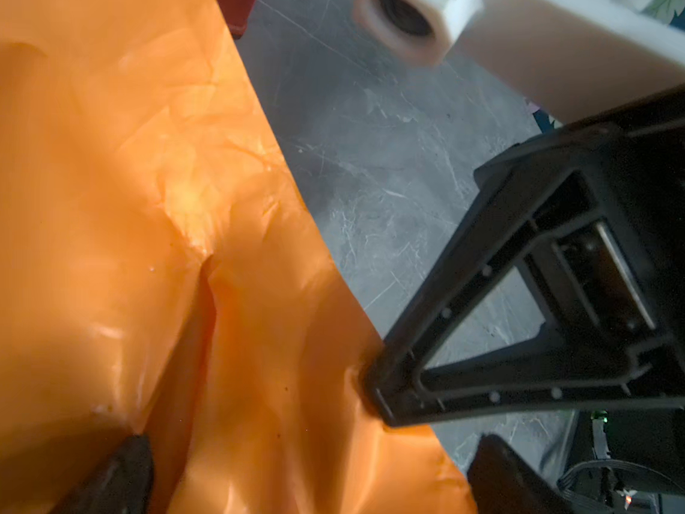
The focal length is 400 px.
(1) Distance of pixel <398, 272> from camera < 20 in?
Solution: Yes
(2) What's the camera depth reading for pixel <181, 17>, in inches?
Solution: 4.1 in
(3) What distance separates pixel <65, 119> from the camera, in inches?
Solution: 3.2 in
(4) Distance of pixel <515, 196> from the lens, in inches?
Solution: 4.3 in
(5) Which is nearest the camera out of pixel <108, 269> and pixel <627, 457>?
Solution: Pixel <108, 269>
